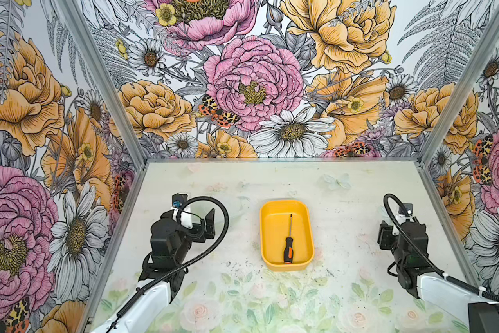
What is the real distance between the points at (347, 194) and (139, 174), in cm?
86.3
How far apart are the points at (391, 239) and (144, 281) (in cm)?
63.3
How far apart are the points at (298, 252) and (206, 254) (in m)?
0.410
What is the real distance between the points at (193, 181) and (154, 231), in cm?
53.5
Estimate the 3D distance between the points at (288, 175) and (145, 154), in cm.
61.0
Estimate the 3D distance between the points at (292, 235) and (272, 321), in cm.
28.2
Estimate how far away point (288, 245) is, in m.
0.976
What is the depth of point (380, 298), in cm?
87.8
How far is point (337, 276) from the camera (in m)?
0.920
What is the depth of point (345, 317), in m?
0.839
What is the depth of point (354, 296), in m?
0.881
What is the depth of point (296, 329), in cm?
82.0
